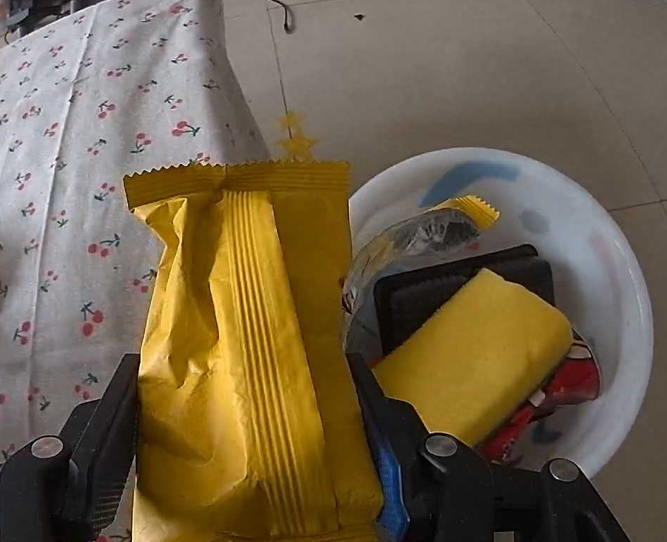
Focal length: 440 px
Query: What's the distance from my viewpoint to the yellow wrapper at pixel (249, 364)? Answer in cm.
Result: Approximately 9.0 centimeters.
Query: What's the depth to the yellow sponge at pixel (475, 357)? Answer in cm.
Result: I'd estimate 18.8 centimeters.
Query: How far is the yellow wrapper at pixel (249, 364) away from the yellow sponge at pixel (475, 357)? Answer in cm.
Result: They're about 13.0 centimeters apart.
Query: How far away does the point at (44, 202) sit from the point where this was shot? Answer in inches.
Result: 8.9 inches.
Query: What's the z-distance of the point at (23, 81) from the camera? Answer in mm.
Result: It's about 282 millimeters away.
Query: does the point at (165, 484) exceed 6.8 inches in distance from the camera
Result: no
